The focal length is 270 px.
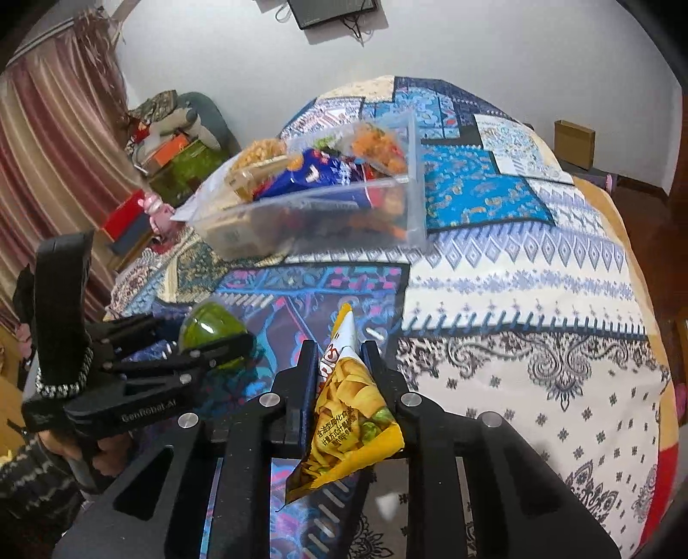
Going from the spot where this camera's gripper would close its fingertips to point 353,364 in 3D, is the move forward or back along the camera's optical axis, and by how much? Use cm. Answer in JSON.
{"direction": "back", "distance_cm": 3.4}

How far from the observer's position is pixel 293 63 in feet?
3.416

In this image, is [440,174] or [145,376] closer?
[145,376]

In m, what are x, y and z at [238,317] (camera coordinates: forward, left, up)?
(0.232, 0.089, -0.029)

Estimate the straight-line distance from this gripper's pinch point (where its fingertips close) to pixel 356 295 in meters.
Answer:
0.083

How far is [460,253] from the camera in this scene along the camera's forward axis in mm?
204

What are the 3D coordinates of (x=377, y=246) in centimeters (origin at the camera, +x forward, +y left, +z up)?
(23.4, -3.7, 3.5)

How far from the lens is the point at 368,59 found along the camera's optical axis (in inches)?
37.35

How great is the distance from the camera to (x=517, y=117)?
911 mm

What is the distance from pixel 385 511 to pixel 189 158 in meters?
1.759

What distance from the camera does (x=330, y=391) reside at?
8.6cm

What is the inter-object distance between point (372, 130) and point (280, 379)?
0.255 m

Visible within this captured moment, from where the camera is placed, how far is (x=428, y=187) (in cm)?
27.5

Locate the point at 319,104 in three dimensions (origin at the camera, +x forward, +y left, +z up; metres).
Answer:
(0.505, 0.039, 0.414)

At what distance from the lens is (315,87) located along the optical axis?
114.2 cm

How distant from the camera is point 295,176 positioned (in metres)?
0.213

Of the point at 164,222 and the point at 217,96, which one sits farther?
the point at 217,96

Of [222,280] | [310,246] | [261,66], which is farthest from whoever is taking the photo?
[261,66]

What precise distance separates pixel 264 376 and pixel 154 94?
2279mm

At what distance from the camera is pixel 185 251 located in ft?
1.239

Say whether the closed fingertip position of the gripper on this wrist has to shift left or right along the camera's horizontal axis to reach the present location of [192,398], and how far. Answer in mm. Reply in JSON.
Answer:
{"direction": "left", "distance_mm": 77}

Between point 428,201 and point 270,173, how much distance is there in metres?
0.170

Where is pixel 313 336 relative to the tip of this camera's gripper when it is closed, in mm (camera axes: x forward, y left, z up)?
(62, 18, 0)

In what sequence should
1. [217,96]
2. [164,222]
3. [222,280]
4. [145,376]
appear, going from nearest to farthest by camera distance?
1. [145,376]
2. [222,280]
3. [164,222]
4. [217,96]

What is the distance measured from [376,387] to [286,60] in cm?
158.6

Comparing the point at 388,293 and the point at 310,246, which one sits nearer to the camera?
the point at 388,293

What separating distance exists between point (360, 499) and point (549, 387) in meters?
0.121
